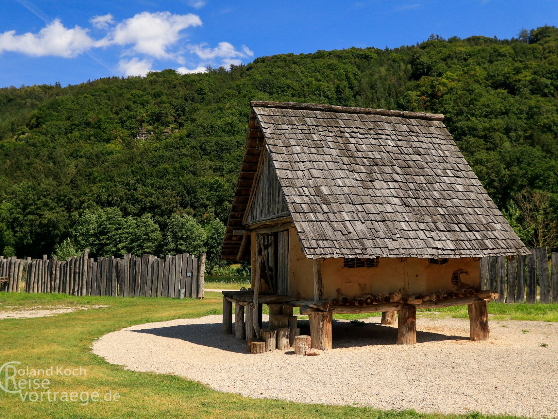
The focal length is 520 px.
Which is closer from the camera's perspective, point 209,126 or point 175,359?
point 175,359

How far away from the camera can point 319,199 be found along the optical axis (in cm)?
1116

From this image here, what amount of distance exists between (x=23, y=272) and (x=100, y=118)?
49399 mm

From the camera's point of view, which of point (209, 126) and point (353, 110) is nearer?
point (353, 110)

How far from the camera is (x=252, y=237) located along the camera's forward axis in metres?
15.1

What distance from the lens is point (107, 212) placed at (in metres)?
49.8

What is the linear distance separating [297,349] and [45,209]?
164ft

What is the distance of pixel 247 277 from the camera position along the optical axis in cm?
4491

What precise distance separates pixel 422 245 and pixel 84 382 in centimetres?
695

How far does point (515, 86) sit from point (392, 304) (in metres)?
55.7

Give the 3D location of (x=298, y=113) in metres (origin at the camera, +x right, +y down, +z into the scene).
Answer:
(0.49, -2.43, 13.30)

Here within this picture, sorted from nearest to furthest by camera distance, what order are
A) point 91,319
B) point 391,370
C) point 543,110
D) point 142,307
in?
point 391,370
point 91,319
point 142,307
point 543,110

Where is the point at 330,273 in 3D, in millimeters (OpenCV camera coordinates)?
(1102, 1372, 11233)

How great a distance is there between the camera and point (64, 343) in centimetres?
1252

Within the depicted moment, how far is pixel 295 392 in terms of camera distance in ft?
25.3

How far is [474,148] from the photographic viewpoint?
51.4 meters

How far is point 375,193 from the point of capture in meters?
11.8

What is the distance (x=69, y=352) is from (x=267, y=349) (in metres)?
4.24

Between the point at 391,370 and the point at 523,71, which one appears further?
the point at 523,71

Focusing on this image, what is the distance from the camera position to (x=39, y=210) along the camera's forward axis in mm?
54290

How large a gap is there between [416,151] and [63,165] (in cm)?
6078

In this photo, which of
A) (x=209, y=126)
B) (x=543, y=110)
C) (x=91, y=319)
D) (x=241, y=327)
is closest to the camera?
(x=241, y=327)

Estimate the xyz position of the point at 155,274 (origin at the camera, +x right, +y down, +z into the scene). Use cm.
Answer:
(-594, 310, 2510)
